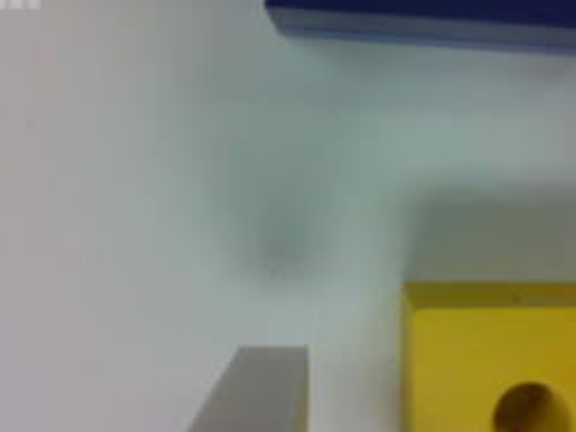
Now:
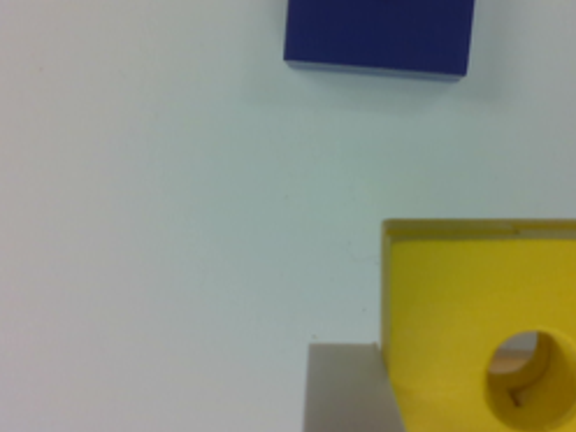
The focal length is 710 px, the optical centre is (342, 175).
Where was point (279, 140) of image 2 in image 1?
[261, 168]
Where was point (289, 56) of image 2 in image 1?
[271, 3]
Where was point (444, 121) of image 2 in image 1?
[569, 129]
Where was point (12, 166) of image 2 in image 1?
out of view
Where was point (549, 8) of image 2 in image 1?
out of view
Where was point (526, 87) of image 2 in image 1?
out of view
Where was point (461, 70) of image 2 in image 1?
out of view
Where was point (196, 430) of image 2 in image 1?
out of view
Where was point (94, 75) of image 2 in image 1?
out of view
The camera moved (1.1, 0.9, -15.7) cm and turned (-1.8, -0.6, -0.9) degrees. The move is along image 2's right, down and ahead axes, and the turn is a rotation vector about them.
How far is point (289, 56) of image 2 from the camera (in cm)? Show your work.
Same point in image 1: (271, 3)
Lens distortion: small
With the camera's turn undone = (271, 3) rotated by (1.8, 0.6, 0.9) degrees = (281, -22)
Parallax in y = -22 - 56 = -78 px
Pixels from centre = -22 - 175 = -197 px
Depth = (focal length · move down - pixels from centre · move ahead) / parallax = (710 · 0.9 - (-197) · (-15.7)) / (-78) = (639 - 3092.9) / (-78) = -2453.9 / (-78) = 31.5 cm
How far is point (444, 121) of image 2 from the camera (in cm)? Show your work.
Same point in image 1: (569, 129)
Lens distortion: small
With the camera's turn undone = (569, 129) rotated by (1.8, 0.6, 0.9) degrees = (579, 110)
Parallax in x = 579 - 444 = 135 px
Pixels from centre = 579 - 342 = 237 px
Depth = (focal length · move right - pixels from centre · move ahead) / parallax = (710 · 1.1 - 237 · (-15.7)) / 135 = (781 - (-3720.9)) / 135 = 4501.9 / 135 = 33.3 cm
